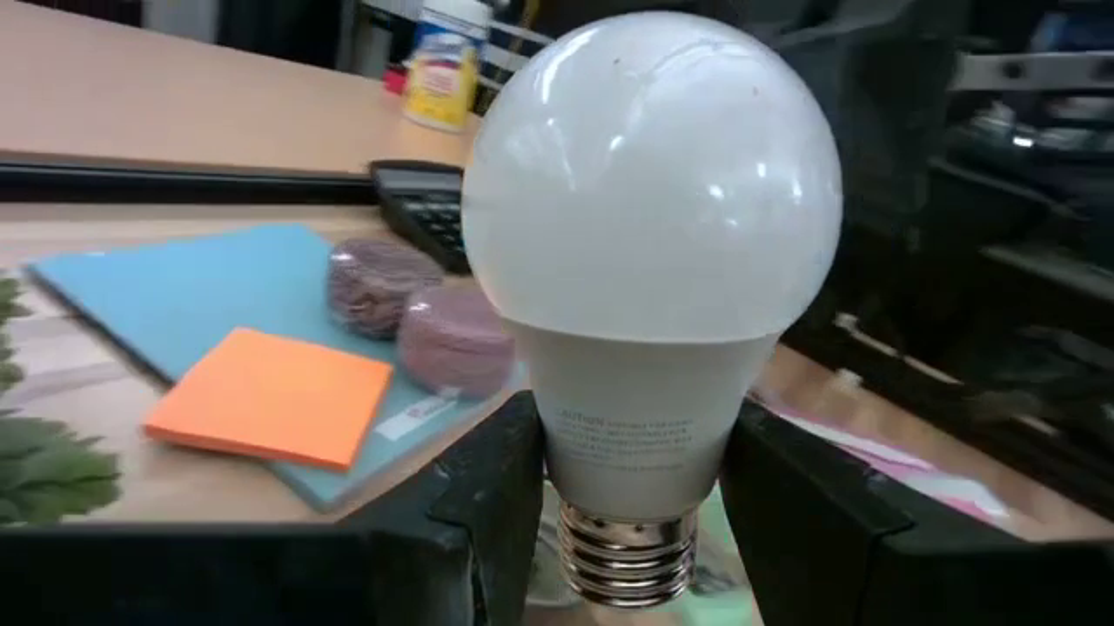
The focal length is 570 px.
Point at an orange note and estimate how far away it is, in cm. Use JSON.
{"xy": [275, 399], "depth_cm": 23.6}
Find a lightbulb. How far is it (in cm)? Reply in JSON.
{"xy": [655, 193], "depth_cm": 6.4}
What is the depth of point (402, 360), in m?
0.28
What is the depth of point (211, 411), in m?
0.22
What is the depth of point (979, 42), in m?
0.17
